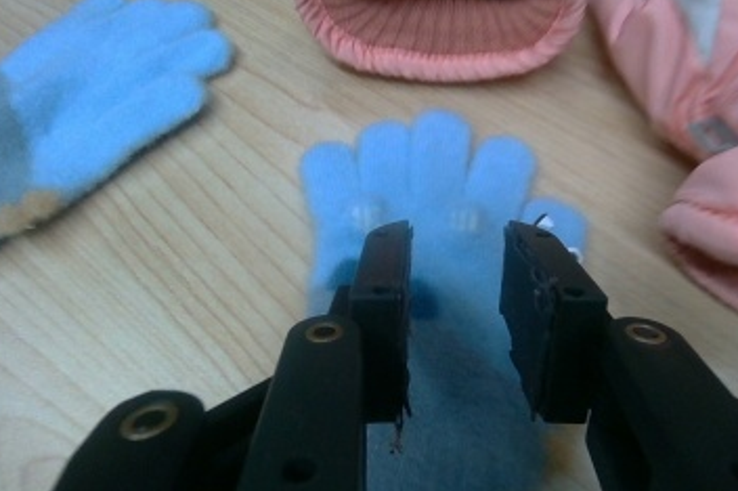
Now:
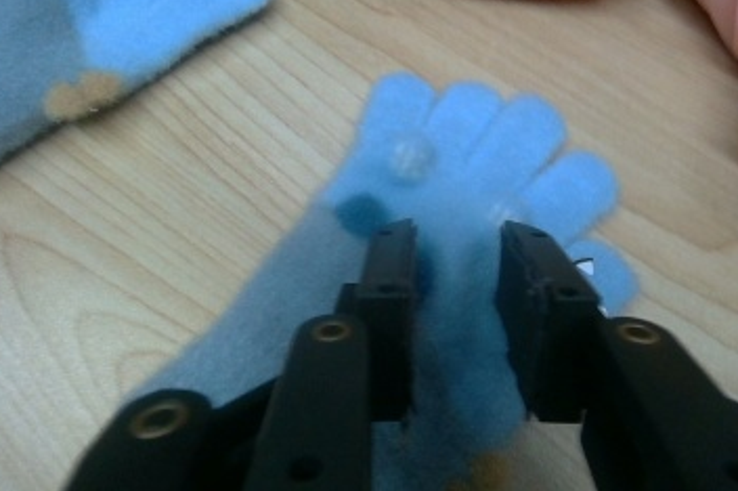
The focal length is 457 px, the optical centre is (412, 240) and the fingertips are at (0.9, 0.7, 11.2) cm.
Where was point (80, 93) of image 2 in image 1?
[20, 212]
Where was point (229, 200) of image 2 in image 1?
[145, 304]
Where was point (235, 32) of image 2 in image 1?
[173, 136]
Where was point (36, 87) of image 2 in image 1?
out of view
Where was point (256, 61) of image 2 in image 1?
[189, 164]
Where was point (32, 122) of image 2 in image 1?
out of view
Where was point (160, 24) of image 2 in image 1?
[102, 138]
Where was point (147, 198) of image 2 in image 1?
[75, 304]
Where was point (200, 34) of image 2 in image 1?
[135, 145]
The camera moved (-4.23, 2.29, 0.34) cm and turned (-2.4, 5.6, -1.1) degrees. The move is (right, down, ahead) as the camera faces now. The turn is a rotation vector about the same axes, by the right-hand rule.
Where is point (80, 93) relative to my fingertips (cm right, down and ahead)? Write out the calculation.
Same point in image 1: (20, 212)
Lens distortion: small
Corrected for the turn = (20, 212) rotated by (2.4, -5.6, 1.1) degrees = (-66, 180)
Shift in x = -66 - 80 = -146 px
Pixels from centre = -66 - 412 = -478 px
Depth = (focal length * move right - pixels from centre * move ahead) / shift = (457 * (-4.23) - (-478) * 0.34) / (-146) = (-1933.11 - (-162.52)) / (-146) = -1770.59 / (-146) = 12.1 cm
Right of the camera = (x - centre x) * depth / focal length = (80 - 412) * 12.1 / 457 = -8.8 cm
Down from the camera = (y - centre y) * depth / focal length = (93 - 240) * 12.1 / 457 = -3.9 cm
From the fingertips = (right, down, depth) - fingertips = (-8.8, -3.9, 12.1) - (0.9, 0.7, 11.2) = (-9.7, -4.6, 0.9) cm
Between the fingers? no
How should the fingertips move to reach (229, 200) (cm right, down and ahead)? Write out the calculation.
Same point in image 1: (145, 304)
Lens distortion: small
Corrected for the turn = (145, 304) rotated by (2.4, -5.6, 1.1) degrees = (82, 282)
Shift in x = 82 - 229 = -147 px
Pixels from centre = 82 - 412 = -330 px
Depth = (focal length * move right - pixels from centre * move ahead) / shift = (457 * (-4.23) - (-330) * 0.34) / (-147) = (-1933.11 - (-112.2)) / (-147) = -1820.91 / (-147) = 12.4 cm
Right of the camera = (x - centre x) * depth / focal length = (229 - 412) * 12.4 / 457 = -5.0 cm
Down from the camera = (y - centre y) * depth / focal length = (200 - 240) * 12.4 / 457 = -1.1 cm
From the fingertips = (right, down, depth) - fingertips = (-5.0, -1.1, 12.4) - (0.9, 0.7, 11.2) = (-5.9, -1.8, 1.2) cm
Between the fingers? no
